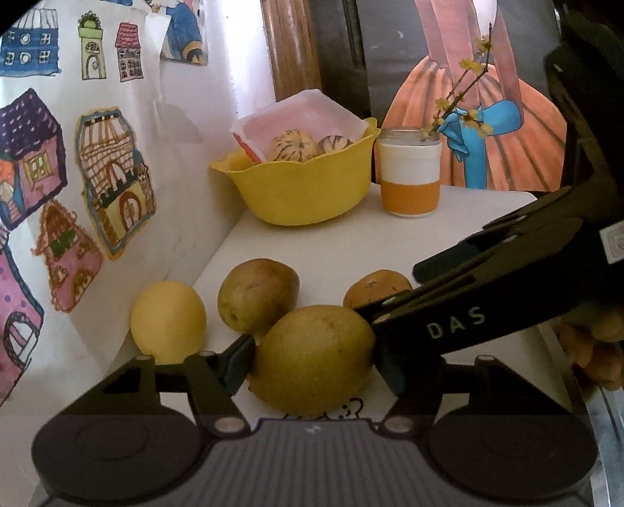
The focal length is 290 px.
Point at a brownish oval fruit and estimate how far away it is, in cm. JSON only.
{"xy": [257, 296], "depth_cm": 17.7}
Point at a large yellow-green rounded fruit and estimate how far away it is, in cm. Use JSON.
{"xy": [314, 358], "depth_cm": 12.1}
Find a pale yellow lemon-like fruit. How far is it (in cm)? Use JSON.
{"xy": [168, 319], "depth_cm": 16.7}
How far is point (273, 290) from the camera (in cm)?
18.3
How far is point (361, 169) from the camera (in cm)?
30.8
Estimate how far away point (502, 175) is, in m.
0.618
